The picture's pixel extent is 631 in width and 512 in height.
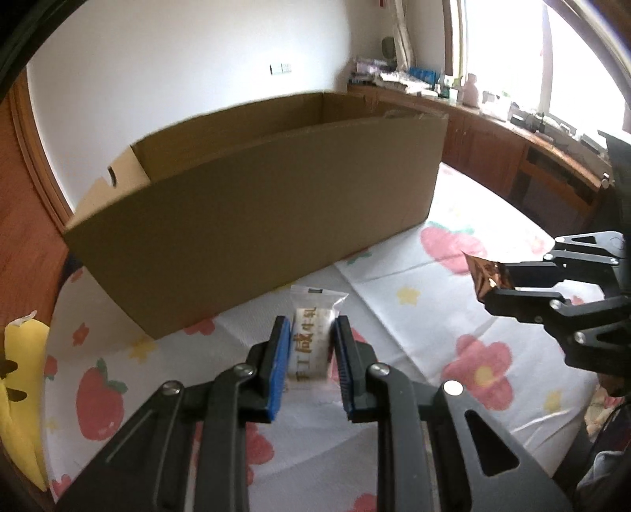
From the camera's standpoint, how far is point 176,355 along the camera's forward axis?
0.158 meters

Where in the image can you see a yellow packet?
(20, 394)

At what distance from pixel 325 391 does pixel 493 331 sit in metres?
0.140

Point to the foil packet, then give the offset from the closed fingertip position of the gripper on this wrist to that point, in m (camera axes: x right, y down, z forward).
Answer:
(483, 274), offset (0.101, -0.027, -0.013)

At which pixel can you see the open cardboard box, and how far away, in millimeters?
[252,209], 136 millimeters

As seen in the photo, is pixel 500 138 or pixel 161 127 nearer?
pixel 500 138

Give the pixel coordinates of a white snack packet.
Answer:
(312, 335)

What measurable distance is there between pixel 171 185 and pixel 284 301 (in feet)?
0.396

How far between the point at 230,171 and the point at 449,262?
199 millimetres

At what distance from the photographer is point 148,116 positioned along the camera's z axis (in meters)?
1.185

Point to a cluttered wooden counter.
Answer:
[513,130]

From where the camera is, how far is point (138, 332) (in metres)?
0.172

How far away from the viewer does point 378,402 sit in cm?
6.9

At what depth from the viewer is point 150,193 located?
0.320 feet

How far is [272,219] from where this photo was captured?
148mm

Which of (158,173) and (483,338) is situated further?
(158,173)

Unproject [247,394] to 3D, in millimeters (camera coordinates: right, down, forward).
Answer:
(-22, 45, 71)

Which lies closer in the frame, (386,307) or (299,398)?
(299,398)

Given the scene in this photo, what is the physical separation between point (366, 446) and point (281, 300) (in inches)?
4.89

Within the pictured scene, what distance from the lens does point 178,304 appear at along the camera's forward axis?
15.5 cm

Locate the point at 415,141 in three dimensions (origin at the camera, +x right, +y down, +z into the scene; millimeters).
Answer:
(80, -93, 161)

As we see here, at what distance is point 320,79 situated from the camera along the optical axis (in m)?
1.598
